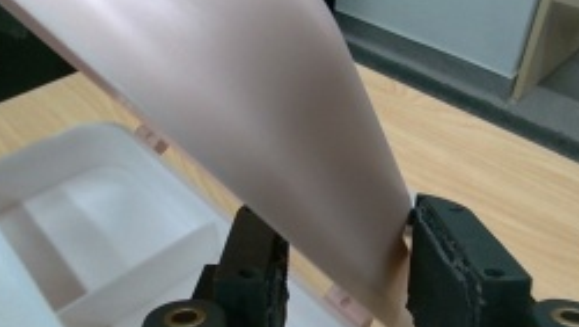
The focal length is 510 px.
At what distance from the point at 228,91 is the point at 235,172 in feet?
0.04

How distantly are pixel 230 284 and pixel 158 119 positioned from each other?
26mm

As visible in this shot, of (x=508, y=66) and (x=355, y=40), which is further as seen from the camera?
(x=355, y=40)

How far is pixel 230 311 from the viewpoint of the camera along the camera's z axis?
0.243 ft

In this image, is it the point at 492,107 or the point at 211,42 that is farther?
the point at 492,107

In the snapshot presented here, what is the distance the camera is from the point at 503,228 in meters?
0.39

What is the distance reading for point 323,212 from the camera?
8.1 centimetres

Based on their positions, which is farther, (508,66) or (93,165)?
(508,66)

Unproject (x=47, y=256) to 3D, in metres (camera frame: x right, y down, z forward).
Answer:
(-0.129, 0.050, 0.269)

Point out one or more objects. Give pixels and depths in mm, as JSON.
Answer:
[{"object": "lid", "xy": [200, 40], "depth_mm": 67}]

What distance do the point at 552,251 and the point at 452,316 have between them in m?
0.34

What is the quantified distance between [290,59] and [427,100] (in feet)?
1.57

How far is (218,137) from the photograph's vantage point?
0.223 feet

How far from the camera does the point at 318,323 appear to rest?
217mm

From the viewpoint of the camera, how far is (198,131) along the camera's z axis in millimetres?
67

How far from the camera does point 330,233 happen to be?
0.08 meters

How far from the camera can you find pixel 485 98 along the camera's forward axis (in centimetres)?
156.6

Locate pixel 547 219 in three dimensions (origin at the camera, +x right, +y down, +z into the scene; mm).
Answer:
(206, 44, 391)
